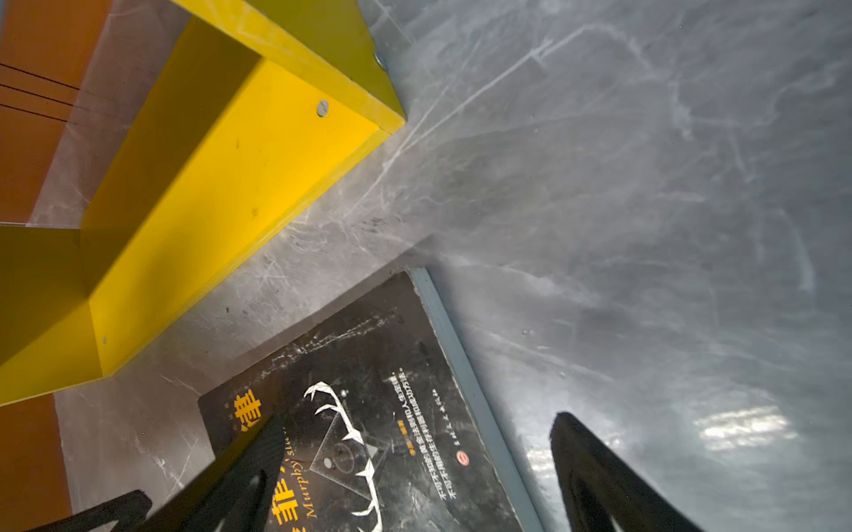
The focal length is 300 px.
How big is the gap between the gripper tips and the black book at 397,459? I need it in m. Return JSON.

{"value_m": 0.083}

